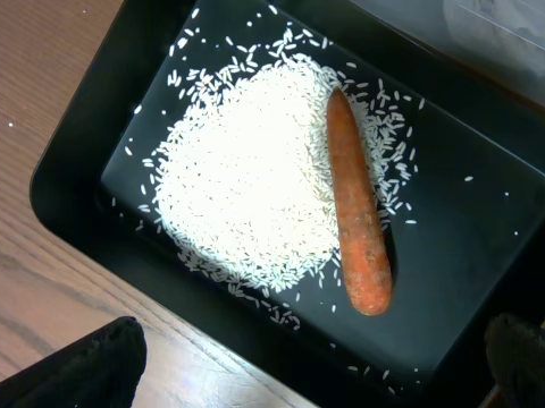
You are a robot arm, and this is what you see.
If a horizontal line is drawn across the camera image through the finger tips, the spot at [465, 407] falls below it.
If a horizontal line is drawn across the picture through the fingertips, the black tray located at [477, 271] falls above it.
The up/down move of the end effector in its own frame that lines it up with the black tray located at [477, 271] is 6.2 centimeters down.
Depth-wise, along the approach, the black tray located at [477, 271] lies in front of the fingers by 11.2 centimeters.
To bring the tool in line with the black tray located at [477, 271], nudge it right.
